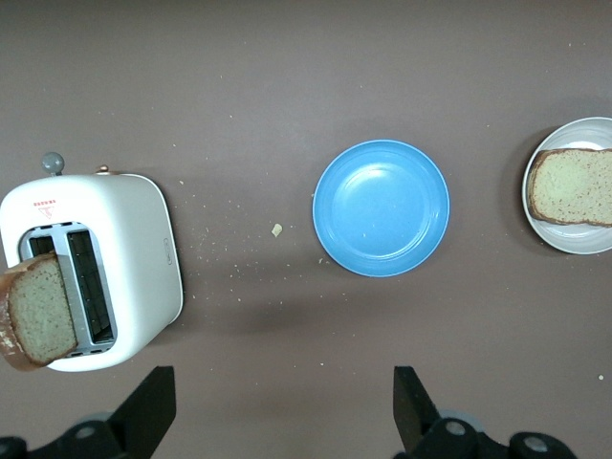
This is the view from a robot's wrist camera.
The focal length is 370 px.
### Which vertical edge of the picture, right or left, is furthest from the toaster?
Right.

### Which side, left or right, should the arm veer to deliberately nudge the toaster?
Left.

